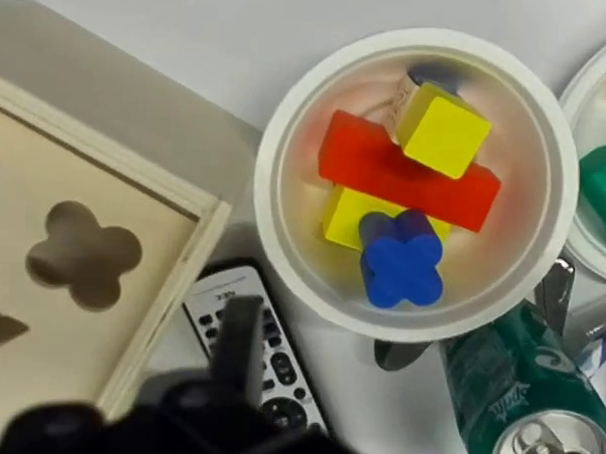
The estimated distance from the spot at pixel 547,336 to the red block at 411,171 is 10.9 cm.
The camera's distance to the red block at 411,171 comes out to 36.7 cm.
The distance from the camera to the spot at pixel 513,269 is 36.8 cm.
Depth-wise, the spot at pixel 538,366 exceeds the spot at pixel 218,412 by 22.7 cm.
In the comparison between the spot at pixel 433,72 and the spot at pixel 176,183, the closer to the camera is the spot at pixel 176,183.
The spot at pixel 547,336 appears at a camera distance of 36.9 cm.
